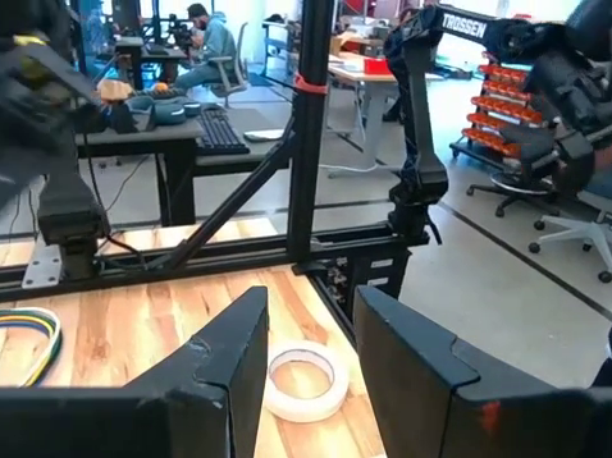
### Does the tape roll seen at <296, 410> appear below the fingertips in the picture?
yes

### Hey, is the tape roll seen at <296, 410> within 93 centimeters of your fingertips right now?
yes

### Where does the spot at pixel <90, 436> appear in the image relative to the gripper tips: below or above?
below

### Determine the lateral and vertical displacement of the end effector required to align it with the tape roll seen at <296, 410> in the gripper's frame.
0.8 centimeters to the right; 28.5 centimeters down

